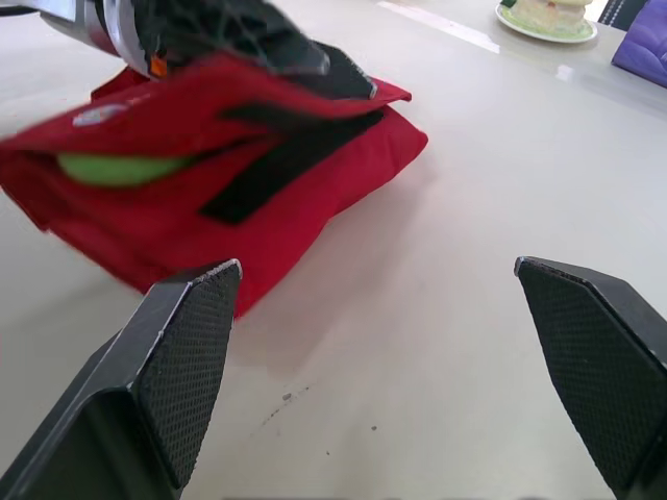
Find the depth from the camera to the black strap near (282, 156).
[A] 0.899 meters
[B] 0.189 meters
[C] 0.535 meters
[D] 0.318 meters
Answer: B
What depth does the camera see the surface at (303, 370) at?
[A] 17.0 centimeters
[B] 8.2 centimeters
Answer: A
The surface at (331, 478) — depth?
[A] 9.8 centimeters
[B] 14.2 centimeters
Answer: B
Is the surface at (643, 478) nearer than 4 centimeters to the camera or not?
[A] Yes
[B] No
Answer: B
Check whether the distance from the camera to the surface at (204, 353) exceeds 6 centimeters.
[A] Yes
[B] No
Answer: A
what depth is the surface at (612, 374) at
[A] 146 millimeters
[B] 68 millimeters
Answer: B
